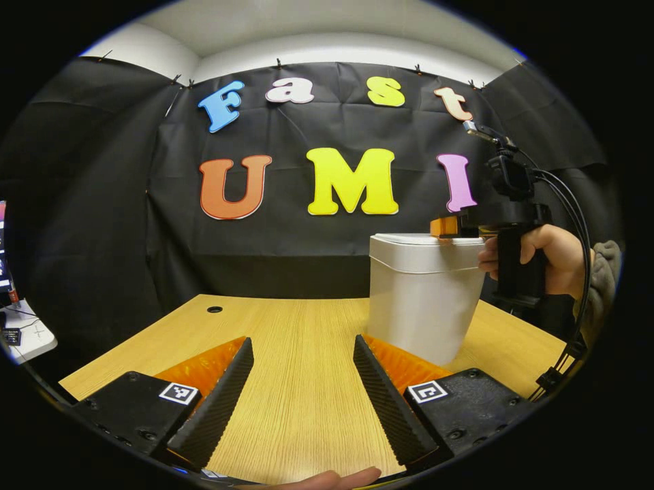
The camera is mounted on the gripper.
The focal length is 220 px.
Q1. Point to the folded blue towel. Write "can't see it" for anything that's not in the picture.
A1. can't see it

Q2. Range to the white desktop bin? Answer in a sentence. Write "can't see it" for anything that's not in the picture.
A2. Measured from the camera, the white desktop bin is 278 mm away.

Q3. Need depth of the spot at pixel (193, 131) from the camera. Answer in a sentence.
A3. In this image, the depth of the spot at pixel (193, 131) is roughly 672 mm.

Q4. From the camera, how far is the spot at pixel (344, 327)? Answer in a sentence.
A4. Measured from the camera, the spot at pixel (344, 327) is 512 mm away.

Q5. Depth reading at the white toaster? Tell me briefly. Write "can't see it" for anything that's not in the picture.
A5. can't see it

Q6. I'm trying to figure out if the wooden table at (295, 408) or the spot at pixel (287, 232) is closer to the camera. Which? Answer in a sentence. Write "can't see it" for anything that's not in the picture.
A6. In the comparison between the wooden table at (295, 408) and the spot at pixel (287, 232), the closer to the camera is the wooden table at (295, 408).

